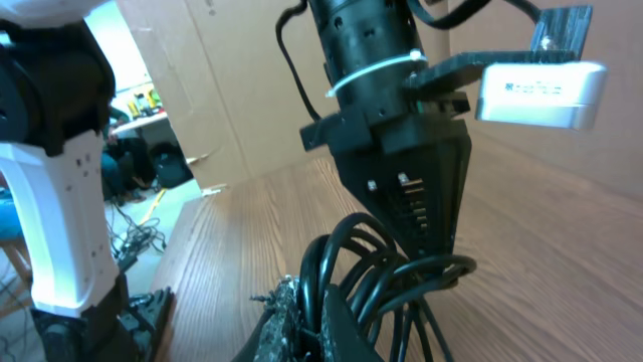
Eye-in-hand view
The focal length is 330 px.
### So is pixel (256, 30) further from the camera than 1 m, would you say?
No.

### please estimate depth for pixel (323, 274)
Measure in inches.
From the viewpoint of this photo, pixel (323, 274) is 3.7 in away.

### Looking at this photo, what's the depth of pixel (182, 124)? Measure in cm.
Pixel (182, 124) is at a depth of 85.6 cm.

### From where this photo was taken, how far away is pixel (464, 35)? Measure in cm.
Along the camera's viewing axis, pixel (464, 35) is 77.5 cm out.

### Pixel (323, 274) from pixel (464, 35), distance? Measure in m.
A straight line from pixel (323, 274) to pixel (464, 35) would be 0.850 m long.

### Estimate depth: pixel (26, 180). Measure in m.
Pixel (26, 180) is at a depth of 0.268 m.

